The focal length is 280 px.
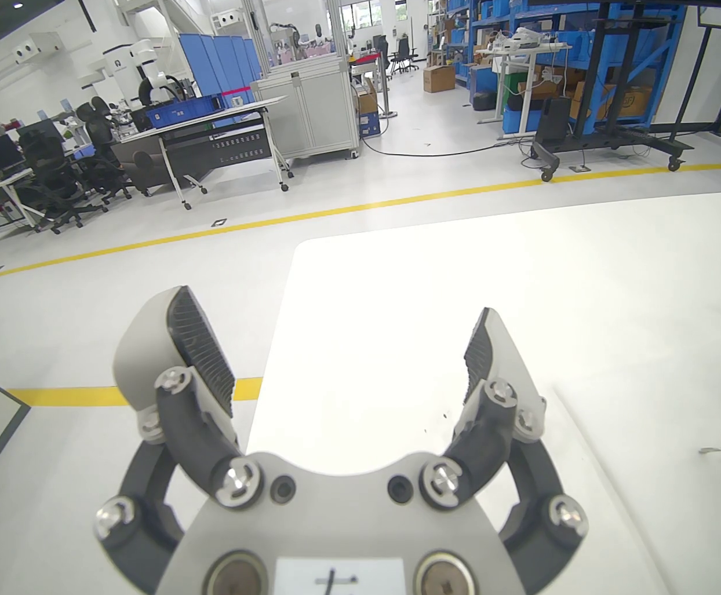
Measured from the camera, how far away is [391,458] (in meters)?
0.256

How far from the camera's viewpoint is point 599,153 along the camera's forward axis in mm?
2207

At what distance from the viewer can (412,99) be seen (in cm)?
449.3

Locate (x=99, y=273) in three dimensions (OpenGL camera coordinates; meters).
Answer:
(-2.028, 0.190, -1.988)

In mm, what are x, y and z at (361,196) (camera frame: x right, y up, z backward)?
(7, 812, -2223)

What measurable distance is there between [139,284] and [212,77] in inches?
204.03

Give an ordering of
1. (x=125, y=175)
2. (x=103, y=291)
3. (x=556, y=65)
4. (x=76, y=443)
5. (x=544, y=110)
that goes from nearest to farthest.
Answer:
1. (x=76, y=443)
2. (x=103, y=291)
3. (x=544, y=110)
4. (x=556, y=65)
5. (x=125, y=175)

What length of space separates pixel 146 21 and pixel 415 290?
7.358m

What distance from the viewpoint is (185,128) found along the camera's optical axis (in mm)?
2245

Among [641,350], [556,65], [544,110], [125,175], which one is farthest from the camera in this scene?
[125,175]

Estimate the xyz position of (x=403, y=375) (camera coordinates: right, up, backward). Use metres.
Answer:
(0.049, -0.087, -0.313)

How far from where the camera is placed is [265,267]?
67.01 inches

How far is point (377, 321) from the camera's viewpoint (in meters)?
0.370

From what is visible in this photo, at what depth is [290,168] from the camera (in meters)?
2.919

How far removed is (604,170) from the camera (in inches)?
78.69

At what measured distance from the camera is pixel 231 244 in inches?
77.19

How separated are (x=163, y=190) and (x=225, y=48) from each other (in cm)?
406.4

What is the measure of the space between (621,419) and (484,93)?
15.163 ft

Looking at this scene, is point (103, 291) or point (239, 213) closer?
point (103, 291)

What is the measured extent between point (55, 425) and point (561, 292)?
1925 millimetres

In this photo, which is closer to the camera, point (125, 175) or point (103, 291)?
point (103, 291)

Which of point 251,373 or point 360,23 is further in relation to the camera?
point 360,23

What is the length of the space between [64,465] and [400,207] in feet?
7.410
